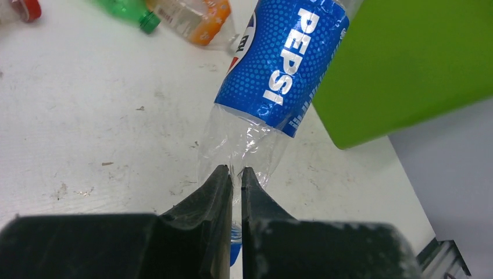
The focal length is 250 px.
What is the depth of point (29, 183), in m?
0.264
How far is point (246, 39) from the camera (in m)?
0.146
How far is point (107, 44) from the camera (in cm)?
36.7
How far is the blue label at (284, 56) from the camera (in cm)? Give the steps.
True size: about 5.2 cm
Edge pixels: (243, 37), (324, 74)
Size in pixels = sqrt((324 - 243)^2 + (74 - 37)^2) = 89 px
Depth = focal length * true size / size in pixels = 250 * 5.2 / 89 = 14.6 cm
